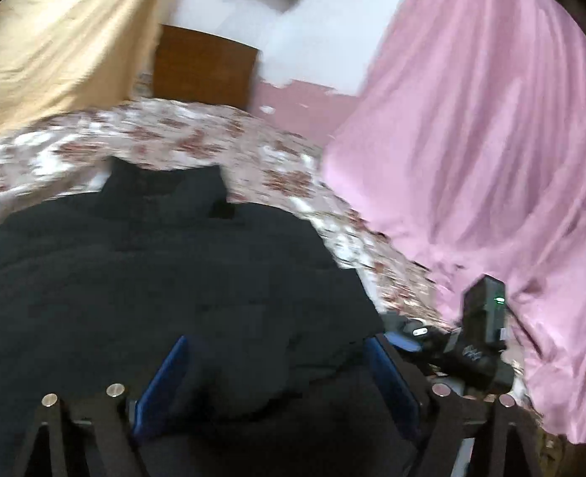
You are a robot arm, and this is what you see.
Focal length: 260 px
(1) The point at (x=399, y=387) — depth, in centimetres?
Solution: Measured from the camera, the point at (x=399, y=387) is 7.4 cm away.
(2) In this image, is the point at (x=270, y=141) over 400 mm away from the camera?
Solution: yes
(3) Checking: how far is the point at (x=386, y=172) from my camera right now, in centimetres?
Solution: The depth of the point at (x=386, y=172) is 81.9 cm.
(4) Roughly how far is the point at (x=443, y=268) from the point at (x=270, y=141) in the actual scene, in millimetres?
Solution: In the real scene, the point at (x=443, y=268) and the point at (x=270, y=141) are separated by 800 mm, point to point.
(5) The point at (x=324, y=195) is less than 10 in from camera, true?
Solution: no
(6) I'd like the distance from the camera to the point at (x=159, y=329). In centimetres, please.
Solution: From the viewpoint of this photo, the point at (x=159, y=329) is 19.7 cm away.
